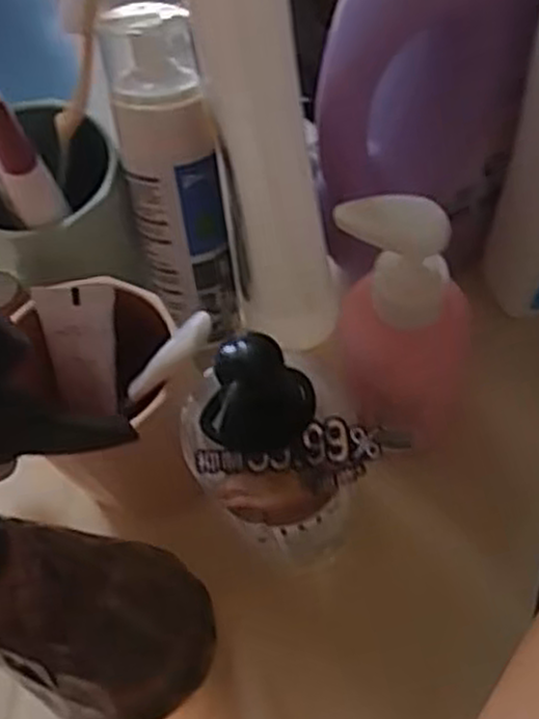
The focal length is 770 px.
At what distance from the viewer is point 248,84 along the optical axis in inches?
12.51

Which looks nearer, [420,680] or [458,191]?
[420,680]

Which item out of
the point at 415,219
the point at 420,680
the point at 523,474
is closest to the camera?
the point at 415,219

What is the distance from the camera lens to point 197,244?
15.78 inches

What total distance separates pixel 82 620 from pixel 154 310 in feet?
0.465

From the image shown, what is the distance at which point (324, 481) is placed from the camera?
290 mm

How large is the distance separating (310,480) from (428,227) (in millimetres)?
104

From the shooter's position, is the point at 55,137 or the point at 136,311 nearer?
the point at 136,311

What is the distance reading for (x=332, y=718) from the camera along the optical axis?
13.68 inches

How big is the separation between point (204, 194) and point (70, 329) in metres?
0.092

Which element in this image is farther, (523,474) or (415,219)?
(523,474)

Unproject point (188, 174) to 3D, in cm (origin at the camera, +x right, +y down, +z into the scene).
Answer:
(-3.5, -8.3, 38.0)

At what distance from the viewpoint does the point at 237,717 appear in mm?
359

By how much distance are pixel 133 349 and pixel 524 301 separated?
214mm

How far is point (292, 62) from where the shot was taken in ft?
1.007

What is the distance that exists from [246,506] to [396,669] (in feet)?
0.430

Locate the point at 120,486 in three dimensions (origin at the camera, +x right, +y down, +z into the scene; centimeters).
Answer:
(-7.6, 6.8, 40.7)

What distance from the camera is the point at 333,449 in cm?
29.0

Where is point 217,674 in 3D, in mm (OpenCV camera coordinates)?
(-26, 158, 370)

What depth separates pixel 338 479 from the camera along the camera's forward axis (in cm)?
29.0

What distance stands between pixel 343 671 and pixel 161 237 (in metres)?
0.232

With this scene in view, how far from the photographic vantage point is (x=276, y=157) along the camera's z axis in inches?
13.73

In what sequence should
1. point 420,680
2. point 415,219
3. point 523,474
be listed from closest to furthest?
point 415,219 < point 420,680 < point 523,474
